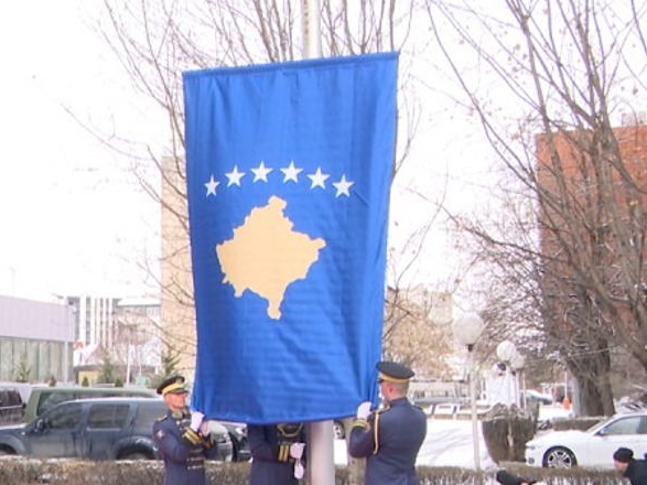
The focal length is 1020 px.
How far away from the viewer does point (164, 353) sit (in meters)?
39.8

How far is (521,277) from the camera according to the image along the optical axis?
14248mm

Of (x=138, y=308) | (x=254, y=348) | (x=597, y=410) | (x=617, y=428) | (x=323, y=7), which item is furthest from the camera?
(x=597, y=410)

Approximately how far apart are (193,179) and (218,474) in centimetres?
658

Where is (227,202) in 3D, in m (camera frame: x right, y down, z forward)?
(-0.64, -0.27, 6.80)

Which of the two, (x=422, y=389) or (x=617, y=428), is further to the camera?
(x=422, y=389)

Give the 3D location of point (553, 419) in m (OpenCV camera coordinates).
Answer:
(7.26, 5.58, 32.61)

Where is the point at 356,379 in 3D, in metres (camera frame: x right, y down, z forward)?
(0.21, 0.87, 6.54)

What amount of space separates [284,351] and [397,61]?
2034 millimetres

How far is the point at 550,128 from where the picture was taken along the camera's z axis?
9.28 metres

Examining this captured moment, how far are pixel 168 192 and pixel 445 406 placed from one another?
4661cm

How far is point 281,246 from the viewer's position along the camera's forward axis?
665cm

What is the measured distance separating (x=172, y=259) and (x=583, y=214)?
198 inches

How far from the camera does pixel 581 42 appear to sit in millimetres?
8746

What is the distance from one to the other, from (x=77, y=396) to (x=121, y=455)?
6.41 metres

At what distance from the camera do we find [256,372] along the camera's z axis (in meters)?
6.65

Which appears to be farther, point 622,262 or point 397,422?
point 622,262

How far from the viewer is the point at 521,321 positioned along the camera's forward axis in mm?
27708

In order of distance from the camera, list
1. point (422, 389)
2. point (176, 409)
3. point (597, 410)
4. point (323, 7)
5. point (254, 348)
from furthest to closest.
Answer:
point (422, 389)
point (597, 410)
point (323, 7)
point (176, 409)
point (254, 348)

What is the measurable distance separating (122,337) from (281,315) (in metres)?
66.8

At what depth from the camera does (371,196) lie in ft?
21.7

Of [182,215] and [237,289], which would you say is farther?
[182,215]

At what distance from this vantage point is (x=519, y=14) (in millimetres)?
8852
